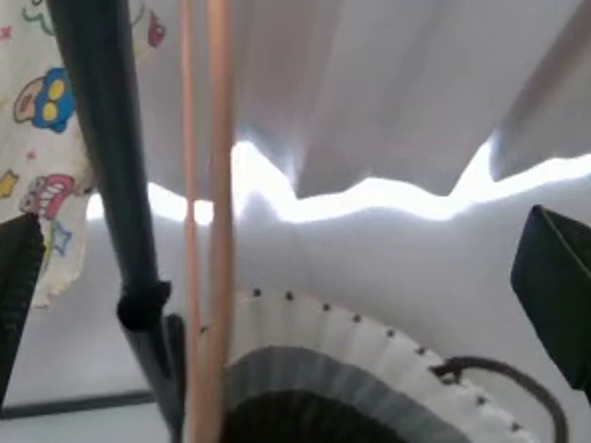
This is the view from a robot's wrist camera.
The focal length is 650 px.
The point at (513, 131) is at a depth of 113.2 cm.
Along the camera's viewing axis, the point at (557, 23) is 86.1 cm out.
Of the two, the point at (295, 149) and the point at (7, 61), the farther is the point at (295, 149).
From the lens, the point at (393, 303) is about 116.1 cm away.
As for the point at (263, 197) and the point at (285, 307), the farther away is the point at (263, 197).
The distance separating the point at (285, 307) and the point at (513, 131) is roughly 61.9 cm.
